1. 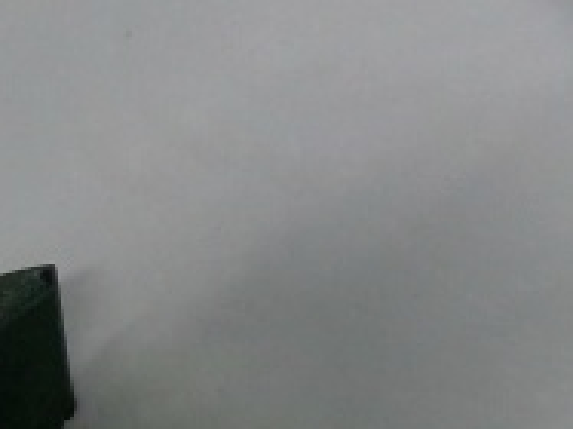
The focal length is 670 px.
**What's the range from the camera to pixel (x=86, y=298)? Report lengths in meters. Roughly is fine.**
It's about 0.11 metres away.

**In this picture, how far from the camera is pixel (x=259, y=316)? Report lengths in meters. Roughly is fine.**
Depth: 0.10 metres.

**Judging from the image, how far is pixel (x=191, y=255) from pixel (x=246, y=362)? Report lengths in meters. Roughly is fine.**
The distance is about 0.02 metres.

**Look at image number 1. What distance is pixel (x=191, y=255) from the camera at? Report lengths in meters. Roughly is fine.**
0.11 metres or so.

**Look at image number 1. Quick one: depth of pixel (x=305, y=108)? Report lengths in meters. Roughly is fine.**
0.12 metres.

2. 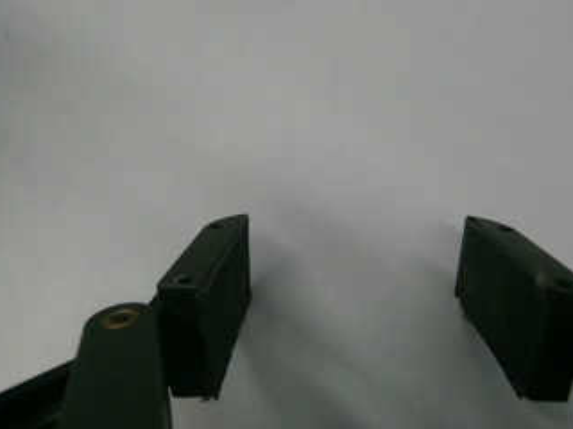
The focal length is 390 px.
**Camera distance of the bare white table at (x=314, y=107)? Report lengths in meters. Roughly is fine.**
I'd estimate 0.14 metres.

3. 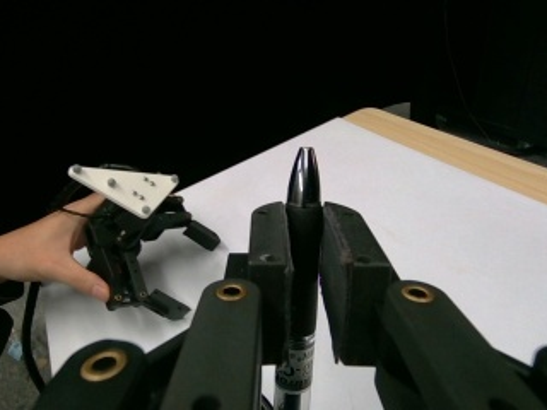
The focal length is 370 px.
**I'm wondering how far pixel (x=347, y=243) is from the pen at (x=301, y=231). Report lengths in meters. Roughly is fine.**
The distance is about 0.02 metres.

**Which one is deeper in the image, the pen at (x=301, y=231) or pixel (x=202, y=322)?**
the pen at (x=301, y=231)

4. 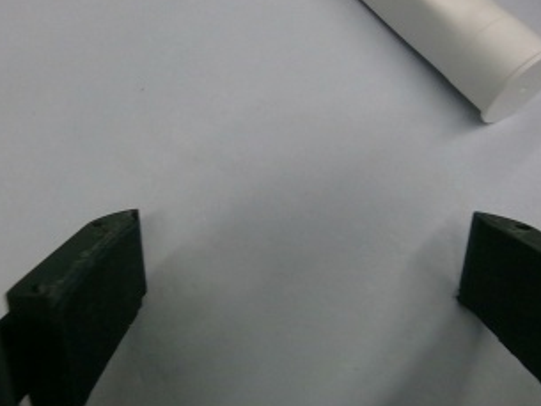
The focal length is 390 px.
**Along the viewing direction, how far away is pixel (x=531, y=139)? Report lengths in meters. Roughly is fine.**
Estimated at 0.12 metres.

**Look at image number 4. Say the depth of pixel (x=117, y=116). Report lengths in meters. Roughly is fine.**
The depth is 0.13 metres.

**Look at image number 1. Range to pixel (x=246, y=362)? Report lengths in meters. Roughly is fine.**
Depth: 0.10 metres.

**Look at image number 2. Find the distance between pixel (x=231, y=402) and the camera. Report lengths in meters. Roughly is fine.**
Approximately 0.09 metres.

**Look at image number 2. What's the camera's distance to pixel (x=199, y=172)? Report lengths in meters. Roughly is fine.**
I'd estimate 0.13 metres.

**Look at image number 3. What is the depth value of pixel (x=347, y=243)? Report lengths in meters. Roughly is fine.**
Estimated at 0.08 metres.

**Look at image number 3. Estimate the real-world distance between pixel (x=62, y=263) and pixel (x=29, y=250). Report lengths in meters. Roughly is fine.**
My estimate is 0.03 metres.

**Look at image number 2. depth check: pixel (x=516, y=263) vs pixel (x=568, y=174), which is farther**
Farther: pixel (x=568, y=174)

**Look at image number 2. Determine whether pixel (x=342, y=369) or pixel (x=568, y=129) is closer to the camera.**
Pixel (x=342, y=369) is in front.

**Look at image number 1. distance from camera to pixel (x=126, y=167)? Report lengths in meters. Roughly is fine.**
Estimated at 0.12 metres.

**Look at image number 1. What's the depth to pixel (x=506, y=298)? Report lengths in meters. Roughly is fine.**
Its depth is about 0.10 metres.

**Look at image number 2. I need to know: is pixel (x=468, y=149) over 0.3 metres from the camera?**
no

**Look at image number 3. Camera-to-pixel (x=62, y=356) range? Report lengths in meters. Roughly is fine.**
0.34 metres from the camera.

